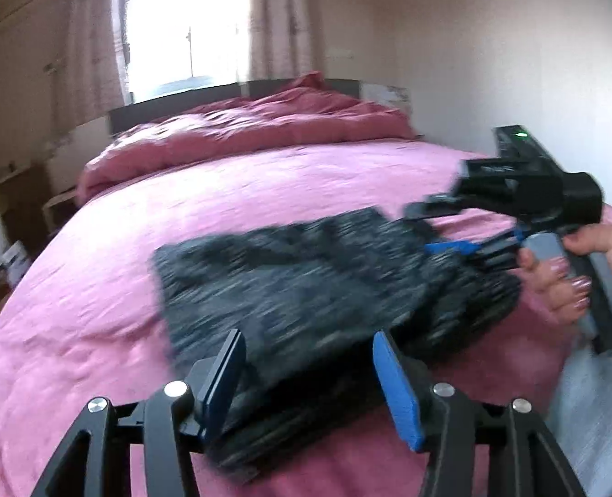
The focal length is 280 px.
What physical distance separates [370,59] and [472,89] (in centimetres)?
96.2

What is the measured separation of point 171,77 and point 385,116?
1519 mm

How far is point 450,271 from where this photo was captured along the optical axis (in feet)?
0.723

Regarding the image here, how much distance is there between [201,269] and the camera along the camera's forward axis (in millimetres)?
237

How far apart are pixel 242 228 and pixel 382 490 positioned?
0.371 metres

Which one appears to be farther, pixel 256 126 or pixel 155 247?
pixel 256 126

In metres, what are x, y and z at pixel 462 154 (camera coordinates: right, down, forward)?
(0.664, -0.413, 1.019)

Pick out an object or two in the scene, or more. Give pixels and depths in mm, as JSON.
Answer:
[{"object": "pink bed", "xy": [102, 280], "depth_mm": 312}, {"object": "dark leaf-print fabric pants", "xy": [308, 280], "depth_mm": 218}]

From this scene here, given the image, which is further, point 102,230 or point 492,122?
point 492,122

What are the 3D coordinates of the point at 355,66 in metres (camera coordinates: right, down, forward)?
(0.414, -1.570, 2.022)

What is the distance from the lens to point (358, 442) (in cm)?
14.1

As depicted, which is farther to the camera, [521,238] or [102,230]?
[102,230]

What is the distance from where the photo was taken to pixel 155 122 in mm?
1408

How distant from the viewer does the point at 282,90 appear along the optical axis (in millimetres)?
1690

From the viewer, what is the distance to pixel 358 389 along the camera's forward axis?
155 mm

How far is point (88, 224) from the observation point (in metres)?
0.542

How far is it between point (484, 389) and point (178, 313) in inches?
9.45

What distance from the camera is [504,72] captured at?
123.8 centimetres
